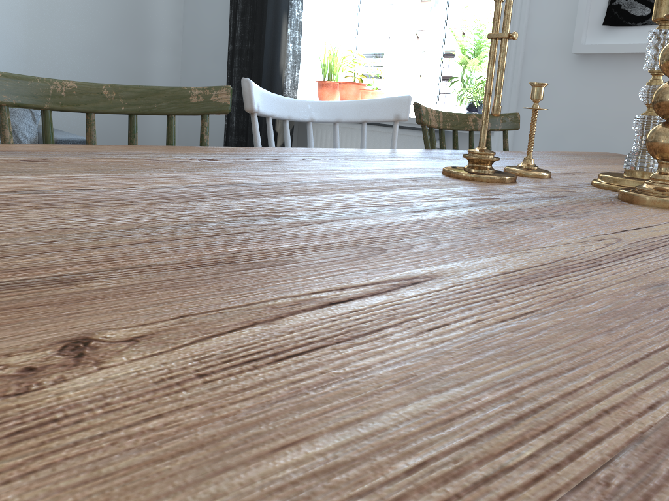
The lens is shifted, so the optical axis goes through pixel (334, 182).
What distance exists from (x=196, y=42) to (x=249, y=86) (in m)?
3.83

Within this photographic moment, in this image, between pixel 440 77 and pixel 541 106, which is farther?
pixel 440 77

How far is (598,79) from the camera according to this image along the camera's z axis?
7.21 ft

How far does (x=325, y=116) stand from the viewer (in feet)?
4.24

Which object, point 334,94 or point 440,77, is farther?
point 334,94

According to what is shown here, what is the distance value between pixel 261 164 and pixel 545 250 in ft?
1.56

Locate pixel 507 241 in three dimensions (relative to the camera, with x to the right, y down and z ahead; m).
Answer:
(0.14, 0.05, 0.46)

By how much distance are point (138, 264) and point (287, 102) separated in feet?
3.01

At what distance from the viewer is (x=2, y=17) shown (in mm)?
3968

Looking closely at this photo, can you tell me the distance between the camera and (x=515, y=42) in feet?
7.99

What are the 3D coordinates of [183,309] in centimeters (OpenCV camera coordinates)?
(-7, 6, 26)

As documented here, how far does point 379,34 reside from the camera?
12.3 feet

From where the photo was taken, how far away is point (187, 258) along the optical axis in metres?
0.34

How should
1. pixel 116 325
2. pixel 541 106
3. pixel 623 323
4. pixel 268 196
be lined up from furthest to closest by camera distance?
pixel 541 106 → pixel 268 196 → pixel 623 323 → pixel 116 325

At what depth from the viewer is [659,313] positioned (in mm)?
302

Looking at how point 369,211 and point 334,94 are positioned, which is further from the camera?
point 334,94

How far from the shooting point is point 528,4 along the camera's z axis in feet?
7.84

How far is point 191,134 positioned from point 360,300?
4.63 m

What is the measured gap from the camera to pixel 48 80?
871mm

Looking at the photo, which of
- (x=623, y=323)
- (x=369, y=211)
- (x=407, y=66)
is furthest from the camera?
(x=407, y=66)

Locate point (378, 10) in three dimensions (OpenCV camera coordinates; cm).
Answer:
(29, -112, 375)

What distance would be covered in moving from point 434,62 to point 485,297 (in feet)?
10.6

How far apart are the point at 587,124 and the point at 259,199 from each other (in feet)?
6.55
